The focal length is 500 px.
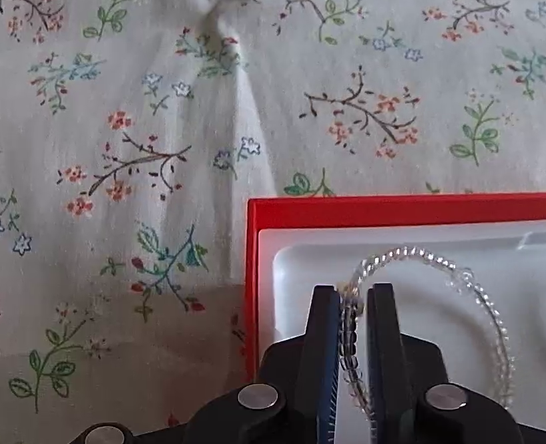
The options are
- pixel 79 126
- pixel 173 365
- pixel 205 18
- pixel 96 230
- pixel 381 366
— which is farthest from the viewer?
pixel 205 18

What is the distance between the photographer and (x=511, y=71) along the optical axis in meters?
0.240

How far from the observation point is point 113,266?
190mm

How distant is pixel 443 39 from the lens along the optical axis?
0.831 feet

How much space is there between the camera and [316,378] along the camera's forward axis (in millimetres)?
79

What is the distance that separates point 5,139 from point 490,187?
232 millimetres

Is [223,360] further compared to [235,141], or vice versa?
[235,141]

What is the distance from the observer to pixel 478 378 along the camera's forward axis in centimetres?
13.5

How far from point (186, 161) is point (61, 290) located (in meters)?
0.078

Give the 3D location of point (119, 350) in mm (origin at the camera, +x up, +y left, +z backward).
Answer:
(-47, 56, -172)

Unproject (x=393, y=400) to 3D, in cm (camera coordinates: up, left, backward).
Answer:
(-2.7, -1.7, -7.0)

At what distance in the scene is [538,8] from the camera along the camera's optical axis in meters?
0.266

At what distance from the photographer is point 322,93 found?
0.765ft

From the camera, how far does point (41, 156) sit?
215mm

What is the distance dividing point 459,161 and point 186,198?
12.3cm

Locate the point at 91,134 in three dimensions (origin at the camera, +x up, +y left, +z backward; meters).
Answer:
(0.038, 0.086, -0.219)

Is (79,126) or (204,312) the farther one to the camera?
(79,126)

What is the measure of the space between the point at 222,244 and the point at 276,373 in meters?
0.117

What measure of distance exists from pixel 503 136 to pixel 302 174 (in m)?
0.101

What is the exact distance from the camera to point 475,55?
24.7 cm

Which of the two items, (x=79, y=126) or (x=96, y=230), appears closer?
(x=96, y=230)

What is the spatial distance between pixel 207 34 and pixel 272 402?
0.228 m

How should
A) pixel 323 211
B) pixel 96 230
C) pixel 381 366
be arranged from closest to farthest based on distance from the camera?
pixel 381 366, pixel 323 211, pixel 96 230
